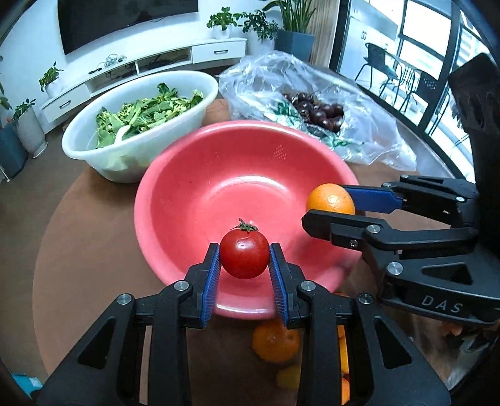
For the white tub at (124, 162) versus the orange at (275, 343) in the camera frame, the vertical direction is up.
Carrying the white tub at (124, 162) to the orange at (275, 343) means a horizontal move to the right in the frame.
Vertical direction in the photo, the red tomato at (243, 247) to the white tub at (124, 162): up.
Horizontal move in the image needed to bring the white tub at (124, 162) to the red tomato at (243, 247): right.
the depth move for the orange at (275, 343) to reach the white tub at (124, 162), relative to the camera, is farther
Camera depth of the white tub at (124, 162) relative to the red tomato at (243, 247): farther.
